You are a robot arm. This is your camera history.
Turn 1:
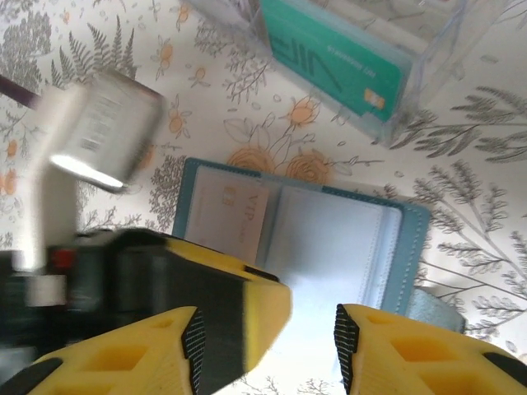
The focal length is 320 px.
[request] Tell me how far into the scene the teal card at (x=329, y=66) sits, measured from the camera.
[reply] 0.158 metres
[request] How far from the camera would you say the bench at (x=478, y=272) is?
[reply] 0.151 metres
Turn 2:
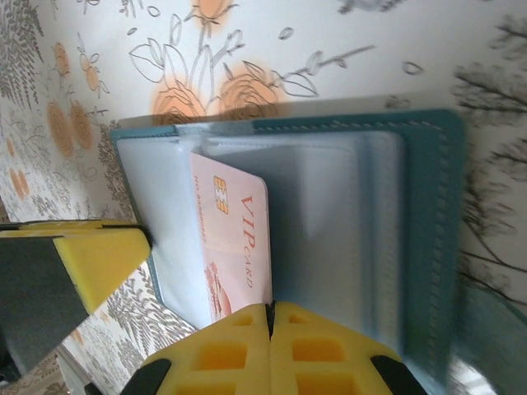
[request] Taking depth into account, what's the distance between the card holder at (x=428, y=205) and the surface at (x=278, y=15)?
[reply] 0.063 metres
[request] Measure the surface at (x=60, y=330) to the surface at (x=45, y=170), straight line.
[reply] 0.204 metres
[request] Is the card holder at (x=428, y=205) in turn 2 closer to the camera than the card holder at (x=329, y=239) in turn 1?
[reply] yep
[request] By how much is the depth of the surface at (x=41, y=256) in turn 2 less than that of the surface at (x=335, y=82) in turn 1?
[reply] 0.039 metres
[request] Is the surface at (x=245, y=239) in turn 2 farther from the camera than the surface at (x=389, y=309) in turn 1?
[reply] nope
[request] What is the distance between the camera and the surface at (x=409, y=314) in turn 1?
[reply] 0.158 metres
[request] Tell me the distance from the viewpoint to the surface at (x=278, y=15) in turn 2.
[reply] 0.087 metres
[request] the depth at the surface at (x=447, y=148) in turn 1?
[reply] 0.159 metres
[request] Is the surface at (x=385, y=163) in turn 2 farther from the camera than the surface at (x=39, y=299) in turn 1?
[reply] nope
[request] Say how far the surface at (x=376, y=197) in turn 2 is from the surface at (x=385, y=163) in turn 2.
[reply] 0.009 metres
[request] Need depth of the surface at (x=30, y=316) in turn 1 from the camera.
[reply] 0.099 metres
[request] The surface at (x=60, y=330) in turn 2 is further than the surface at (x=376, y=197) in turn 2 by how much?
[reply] 0.047 metres
